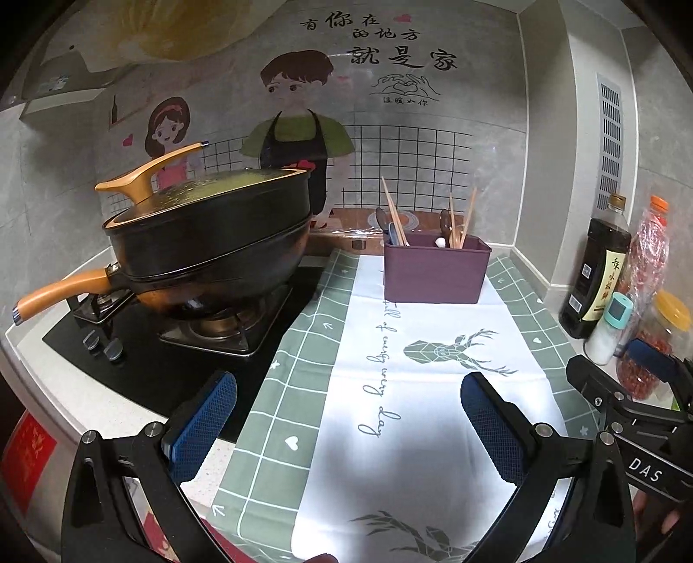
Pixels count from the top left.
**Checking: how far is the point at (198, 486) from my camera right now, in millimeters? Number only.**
184

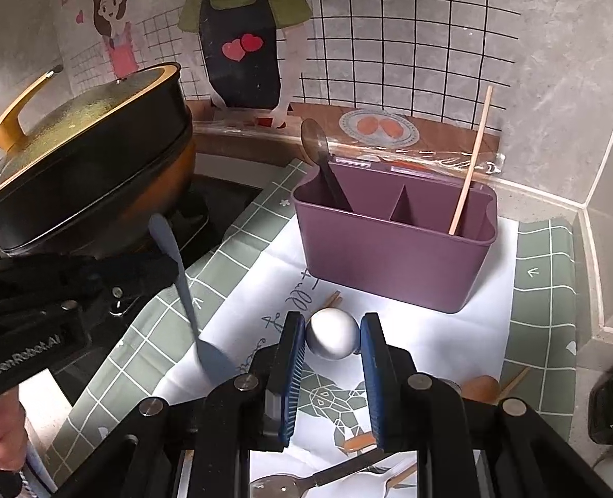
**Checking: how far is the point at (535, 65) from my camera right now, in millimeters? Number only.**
239

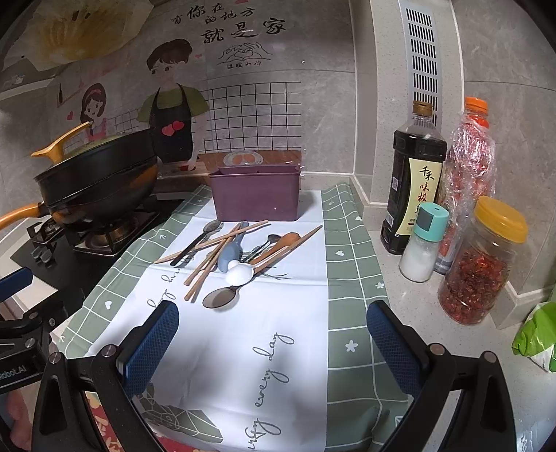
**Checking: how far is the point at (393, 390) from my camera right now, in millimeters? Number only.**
157

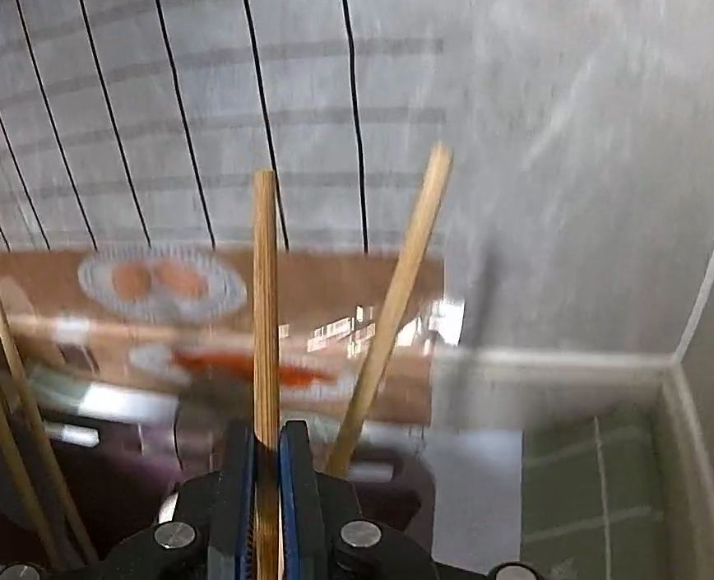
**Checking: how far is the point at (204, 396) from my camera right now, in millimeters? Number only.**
317

